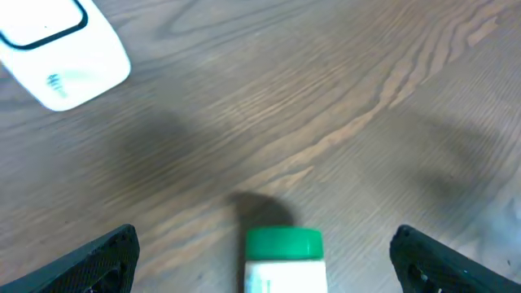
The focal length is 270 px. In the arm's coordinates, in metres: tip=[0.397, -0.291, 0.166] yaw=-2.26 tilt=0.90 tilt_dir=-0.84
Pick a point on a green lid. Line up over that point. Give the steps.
Green lid: pixel (275, 243)
Going straight down, the gripper lands at: (227, 257)
Error right in the image ~ 0.031 m
Error up in the image ~ 0.008 m
Image right, in the arm's axes = (cos(yaw), sin(yaw)) = (cos(-2.26), sin(-2.26)) = (-0.636, -0.772)
Image up, in the arm's axes = (-sin(yaw), cos(yaw)) = (0.772, -0.636)
Move = error right * image right + error up * image up = 0.031 * (-0.636, -0.772) + 0.008 * (0.772, -0.636) = (-0.014, -0.029) m
Goal = tip + move = (0.397, -0.291) + (-0.014, -0.029) = (0.383, -0.320) m
Distance to move = sqrt((-0.014)**2 + (-0.029)**2) = 0.032 m
Lined up before the move (within 0.02 m)? 0.032 >= 0.02, so no
